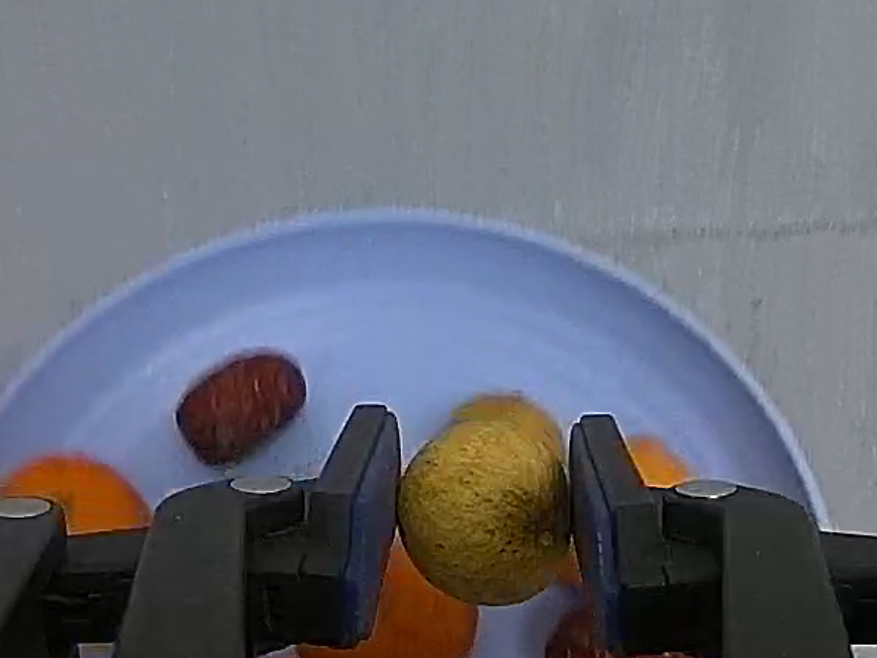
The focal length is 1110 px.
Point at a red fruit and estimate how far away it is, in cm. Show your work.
Pixel: (246, 398)
Edge pixels: (186, 442), (298, 367)
Apparent span = √((298 − 186)² + (442 − 367)²) = 135 px
Actual span ≈ 3.2 cm
Depth = focal length × actual span / apparent span = 1110 × 3.2 / 135 = 26.3 cm
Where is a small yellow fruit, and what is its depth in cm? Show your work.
Pixel: (484, 497)
Edge pixels: (483, 420), (483, 605)
Apparent span = 605 − 420 = 185 px
Actual span ≈ 2.3 cm
Depth = focal length × actual span / apparent span = 1110 × 2.3 / 185 = 13.8 cm
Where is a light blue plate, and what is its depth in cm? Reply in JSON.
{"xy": [403, 311], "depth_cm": 27.7}
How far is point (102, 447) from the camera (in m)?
0.259
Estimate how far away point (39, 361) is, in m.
0.253
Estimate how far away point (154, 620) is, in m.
0.073
